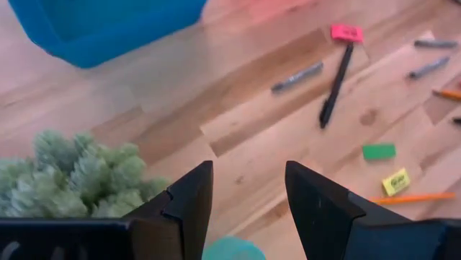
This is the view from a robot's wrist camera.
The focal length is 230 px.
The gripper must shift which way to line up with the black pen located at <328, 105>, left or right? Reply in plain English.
The black pen located at <328, 105> is positioned to the gripper's right.
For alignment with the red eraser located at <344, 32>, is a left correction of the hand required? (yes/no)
no
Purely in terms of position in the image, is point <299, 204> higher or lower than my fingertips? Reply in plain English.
In the image, point <299, 204> appears lower than the fingertips.
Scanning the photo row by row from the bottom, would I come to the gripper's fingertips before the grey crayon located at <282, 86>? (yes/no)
Yes.
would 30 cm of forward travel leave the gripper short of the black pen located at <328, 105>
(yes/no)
no
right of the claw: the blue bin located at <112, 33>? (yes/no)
no
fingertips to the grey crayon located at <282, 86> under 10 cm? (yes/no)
no
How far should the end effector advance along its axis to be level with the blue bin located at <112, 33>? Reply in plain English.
The blue bin located at <112, 33> lies ahead of the gripper tips, along the gripper axis, by 0.146 m.
